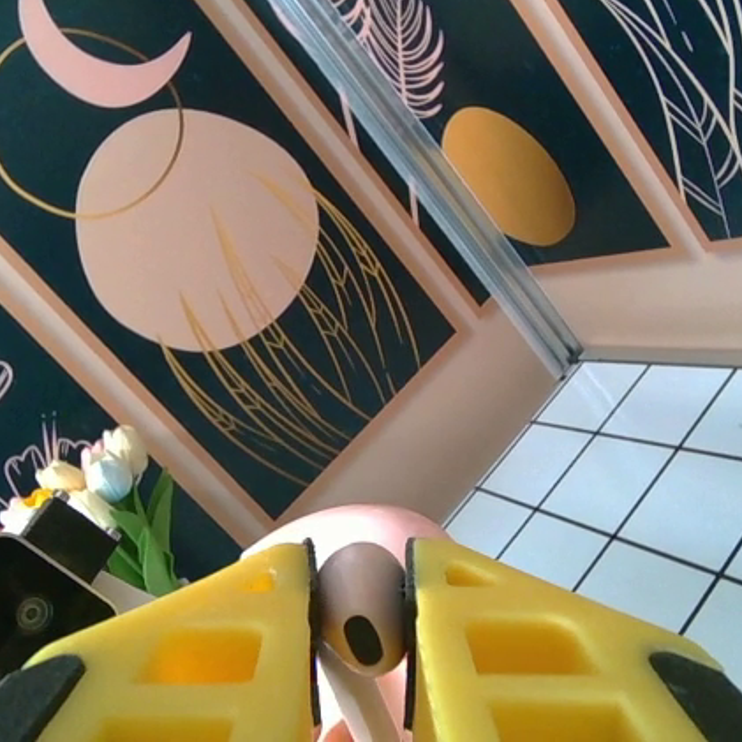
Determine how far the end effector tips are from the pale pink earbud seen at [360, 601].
approx 0.009 meters

